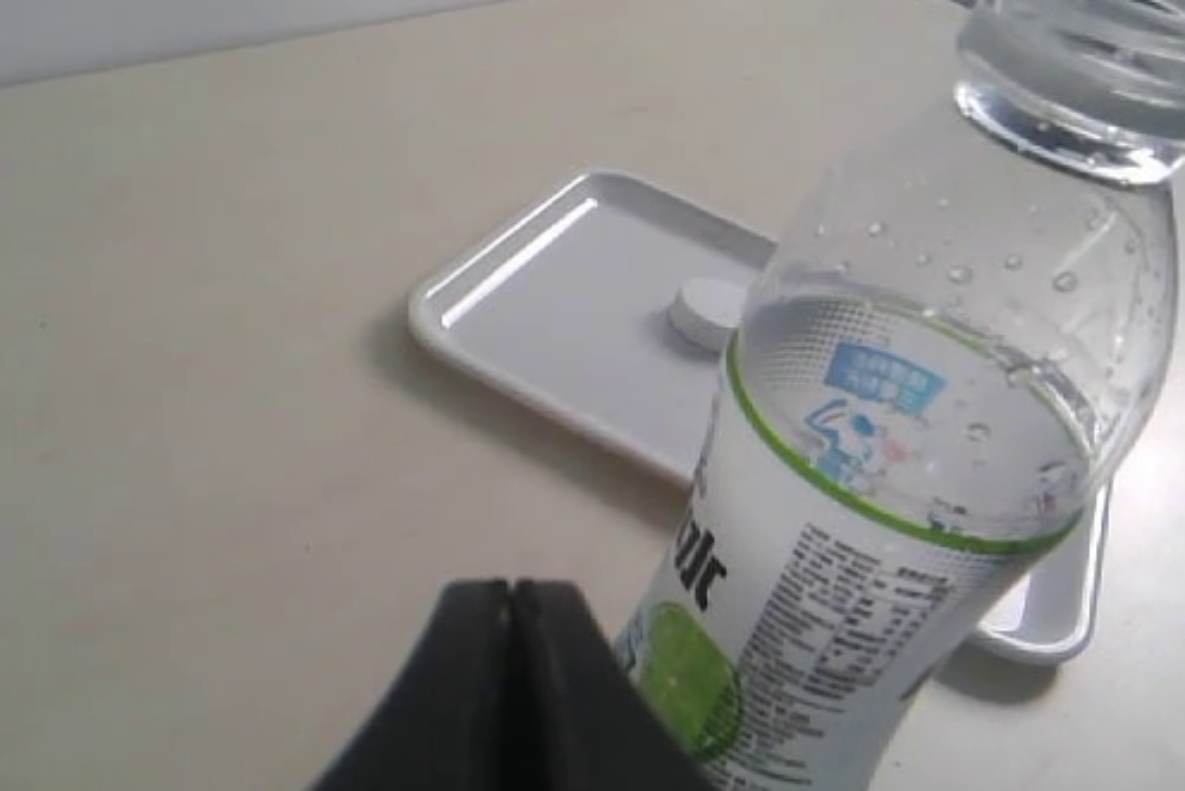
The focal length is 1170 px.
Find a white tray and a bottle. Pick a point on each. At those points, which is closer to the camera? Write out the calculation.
White tray: pixel (553, 311), depth ≈ 47.6 cm
Bottle: pixel (947, 354), depth ≈ 18.9 cm
Depths: 18.9 < 47.6
Closer to the camera: bottle
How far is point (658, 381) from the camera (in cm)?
45.6
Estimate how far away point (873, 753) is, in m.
0.252
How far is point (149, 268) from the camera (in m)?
0.441
